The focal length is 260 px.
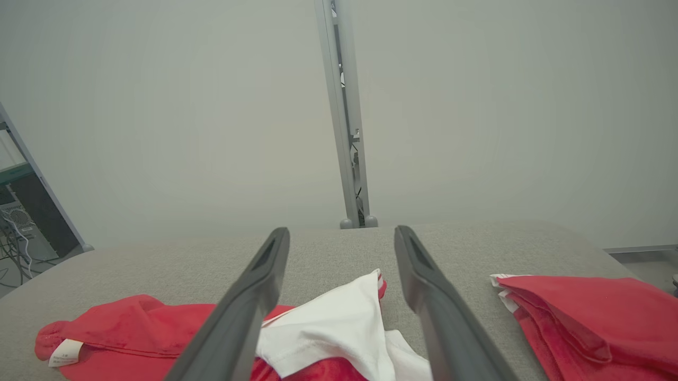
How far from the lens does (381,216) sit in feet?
2.612

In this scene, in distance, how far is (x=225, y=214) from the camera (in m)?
0.830

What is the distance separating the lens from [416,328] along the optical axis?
0.886 ft

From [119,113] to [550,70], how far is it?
43.46 inches

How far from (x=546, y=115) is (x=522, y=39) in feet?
0.612

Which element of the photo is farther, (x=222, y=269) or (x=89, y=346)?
(x=222, y=269)

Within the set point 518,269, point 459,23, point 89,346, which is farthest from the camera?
point 459,23

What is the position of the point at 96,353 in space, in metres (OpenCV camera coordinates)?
(-0.258, 0.151, 0.267)

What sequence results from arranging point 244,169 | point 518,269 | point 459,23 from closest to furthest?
1. point 518,269
2. point 459,23
3. point 244,169

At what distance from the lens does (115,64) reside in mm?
660

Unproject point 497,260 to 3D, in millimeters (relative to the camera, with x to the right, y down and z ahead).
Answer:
(219, 66, 356)

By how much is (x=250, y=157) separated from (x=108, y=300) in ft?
1.539

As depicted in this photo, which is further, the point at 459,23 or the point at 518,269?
the point at 459,23

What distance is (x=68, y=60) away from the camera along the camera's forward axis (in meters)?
0.661

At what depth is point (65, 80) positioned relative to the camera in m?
0.684

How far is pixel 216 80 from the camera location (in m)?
0.658

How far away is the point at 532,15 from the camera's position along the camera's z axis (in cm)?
53.3

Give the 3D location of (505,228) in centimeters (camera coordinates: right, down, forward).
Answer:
(28.1, 2.8, 43.6)

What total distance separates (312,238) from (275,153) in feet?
1.144

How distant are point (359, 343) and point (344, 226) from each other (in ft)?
2.019

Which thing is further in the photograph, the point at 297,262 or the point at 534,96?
the point at 534,96

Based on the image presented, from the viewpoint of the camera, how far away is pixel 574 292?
9.30 inches
